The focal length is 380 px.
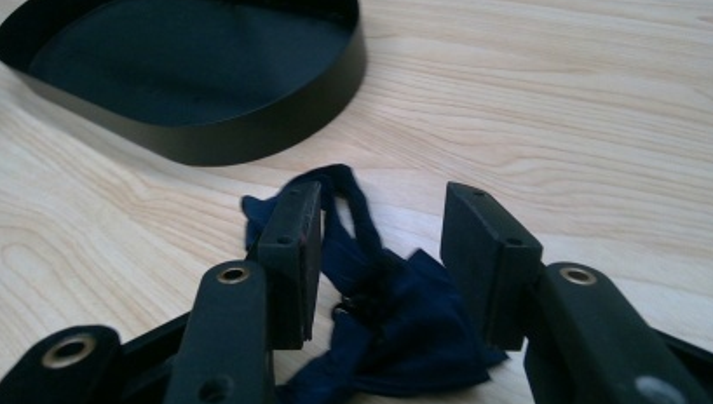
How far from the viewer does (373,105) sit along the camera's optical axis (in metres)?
0.206

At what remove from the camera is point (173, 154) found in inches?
7.74

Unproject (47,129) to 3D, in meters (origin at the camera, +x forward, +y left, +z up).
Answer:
(0.243, 0.202, 0.047)

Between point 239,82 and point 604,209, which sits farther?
point 239,82

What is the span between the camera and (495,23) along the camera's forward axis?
23.2 centimetres

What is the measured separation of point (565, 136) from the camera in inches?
6.89

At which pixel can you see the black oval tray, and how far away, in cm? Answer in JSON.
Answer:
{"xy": [244, 136], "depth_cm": 18.0}

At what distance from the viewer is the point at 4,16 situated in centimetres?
36.8

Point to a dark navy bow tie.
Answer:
[401,326]

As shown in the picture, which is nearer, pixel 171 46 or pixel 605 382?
pixel 605 382

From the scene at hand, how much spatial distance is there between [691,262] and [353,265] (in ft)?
0.397

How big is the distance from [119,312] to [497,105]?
19.9 centimetres

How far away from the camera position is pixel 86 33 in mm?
311

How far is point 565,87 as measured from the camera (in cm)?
19.3

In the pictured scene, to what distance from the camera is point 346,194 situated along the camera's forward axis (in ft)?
0.544

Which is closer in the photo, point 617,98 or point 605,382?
point 605,382

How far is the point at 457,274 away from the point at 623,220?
99 millimetres

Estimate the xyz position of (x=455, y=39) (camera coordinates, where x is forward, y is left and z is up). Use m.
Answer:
(0.229, -0.060, 0.099)
